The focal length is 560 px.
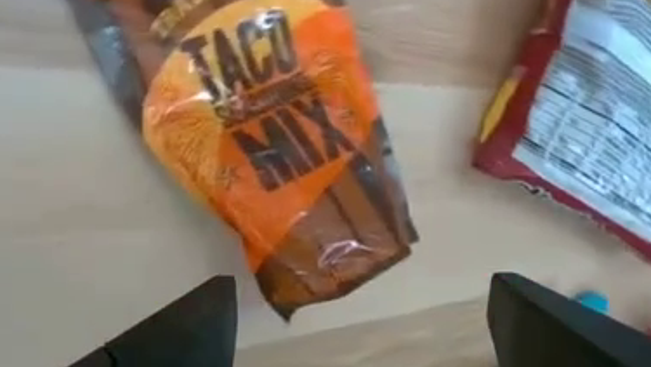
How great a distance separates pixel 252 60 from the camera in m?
0.172

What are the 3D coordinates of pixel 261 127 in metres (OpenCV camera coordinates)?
(-0.019, -0.016, 0.167)

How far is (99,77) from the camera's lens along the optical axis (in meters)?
0.154

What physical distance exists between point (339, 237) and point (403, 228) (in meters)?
0.021

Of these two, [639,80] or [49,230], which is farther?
[639,80]

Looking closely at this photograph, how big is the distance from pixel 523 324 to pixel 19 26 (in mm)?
137

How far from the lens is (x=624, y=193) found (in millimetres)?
233

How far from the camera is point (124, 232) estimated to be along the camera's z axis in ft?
0.529

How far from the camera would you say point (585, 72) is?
214 mm

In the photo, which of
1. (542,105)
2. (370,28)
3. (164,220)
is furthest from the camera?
(542,105)

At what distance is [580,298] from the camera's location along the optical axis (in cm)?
27.5

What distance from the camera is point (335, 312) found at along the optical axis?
203 millimetres

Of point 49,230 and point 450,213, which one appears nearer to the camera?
point 49,230

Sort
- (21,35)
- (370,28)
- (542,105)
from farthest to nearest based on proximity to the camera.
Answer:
(542,105), (370,28), (21,35)

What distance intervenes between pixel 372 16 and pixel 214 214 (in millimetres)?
90

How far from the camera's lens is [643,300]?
12.19 inches

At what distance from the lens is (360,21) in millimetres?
194

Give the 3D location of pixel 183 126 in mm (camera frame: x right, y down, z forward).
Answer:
(-40, -16, 160)

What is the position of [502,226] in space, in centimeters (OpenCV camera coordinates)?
(7.7, 1.9, 24.3)

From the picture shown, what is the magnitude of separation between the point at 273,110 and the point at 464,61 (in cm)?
9.0

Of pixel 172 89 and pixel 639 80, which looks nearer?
pixel 172 89

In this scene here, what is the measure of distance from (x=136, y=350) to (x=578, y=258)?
0.828 ft

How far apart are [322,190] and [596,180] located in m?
0.124
